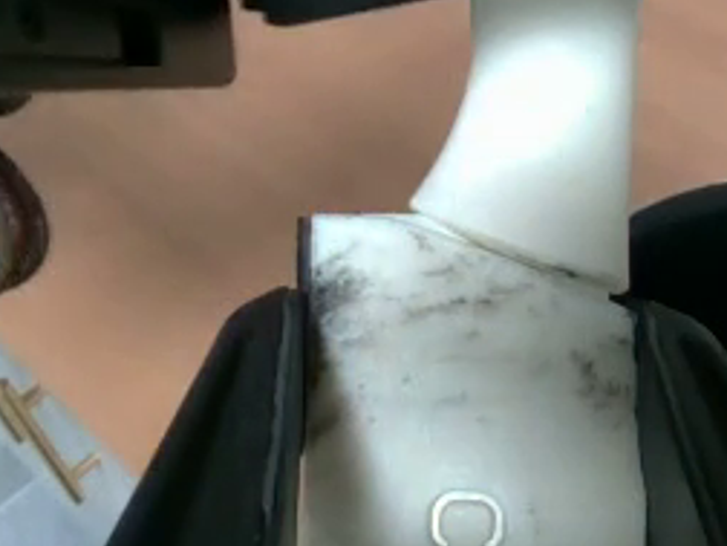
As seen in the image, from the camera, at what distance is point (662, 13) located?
729mm

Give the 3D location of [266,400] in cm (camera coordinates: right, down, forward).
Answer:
(-1.1, 1.4, 10.6)

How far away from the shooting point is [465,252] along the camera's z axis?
0.405 ft

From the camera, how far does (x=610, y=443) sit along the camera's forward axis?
0.386 feet

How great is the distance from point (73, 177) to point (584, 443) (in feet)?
1.976

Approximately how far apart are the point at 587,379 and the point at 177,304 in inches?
18.68

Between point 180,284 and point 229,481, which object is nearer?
point 229,481

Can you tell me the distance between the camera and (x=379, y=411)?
11.8 centimetres

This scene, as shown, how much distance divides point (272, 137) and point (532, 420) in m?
0.573

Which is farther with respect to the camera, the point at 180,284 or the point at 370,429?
the point at 180,284

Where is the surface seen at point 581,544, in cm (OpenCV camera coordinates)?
(2.7, 3.4, 11.5)

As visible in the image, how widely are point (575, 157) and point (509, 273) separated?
0.018 metres

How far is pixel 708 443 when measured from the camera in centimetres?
9.8

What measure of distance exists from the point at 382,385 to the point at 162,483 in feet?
0.112

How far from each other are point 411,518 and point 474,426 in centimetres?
1.4

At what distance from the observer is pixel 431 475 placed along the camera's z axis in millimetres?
117

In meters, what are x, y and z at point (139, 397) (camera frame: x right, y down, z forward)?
(-0.125, 0.070, 0.526)

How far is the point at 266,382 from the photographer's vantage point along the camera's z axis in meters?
0.109

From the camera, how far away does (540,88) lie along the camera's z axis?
0.125 m

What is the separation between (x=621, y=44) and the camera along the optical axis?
12.7 cm
